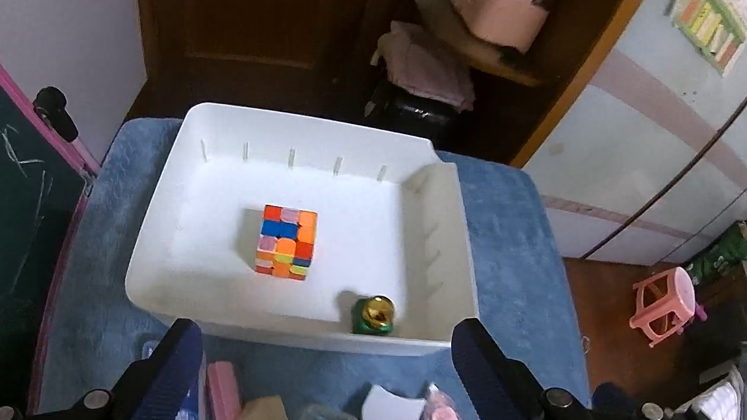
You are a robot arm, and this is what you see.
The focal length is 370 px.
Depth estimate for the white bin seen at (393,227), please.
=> about 43.0 cm
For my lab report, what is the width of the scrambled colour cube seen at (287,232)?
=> about 5.0 cm
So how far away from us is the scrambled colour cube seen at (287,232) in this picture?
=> about 34.1 cm
